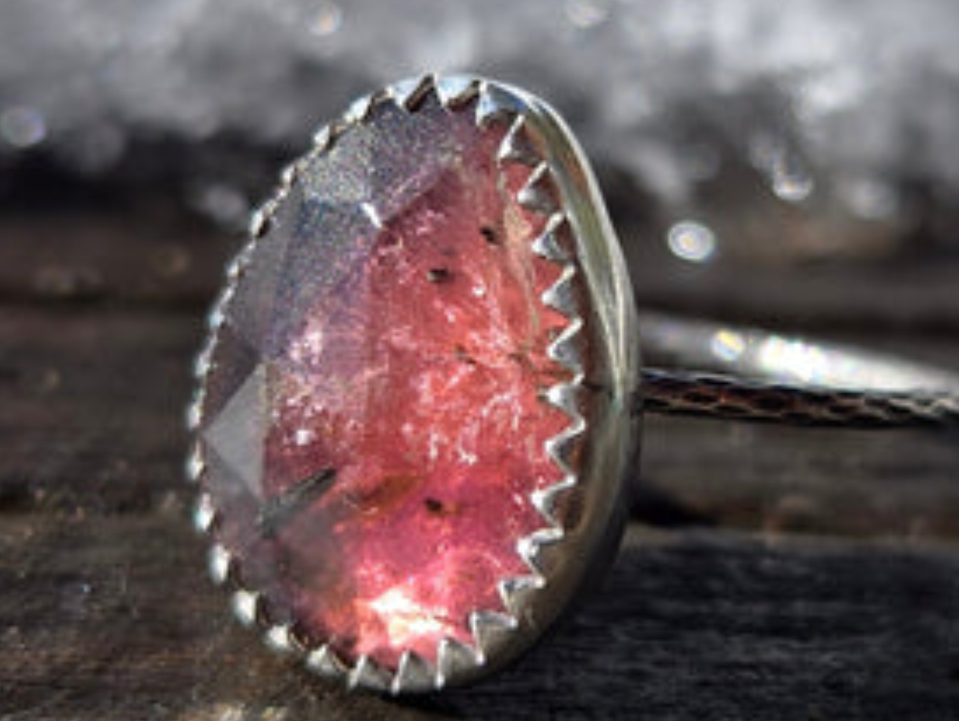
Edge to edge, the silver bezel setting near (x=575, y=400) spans 1.1 cm.
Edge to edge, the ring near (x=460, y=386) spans 2.0 cm.
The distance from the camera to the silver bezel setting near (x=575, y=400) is 11.3 cm.
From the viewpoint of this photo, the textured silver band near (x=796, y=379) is 12.3 cm away.
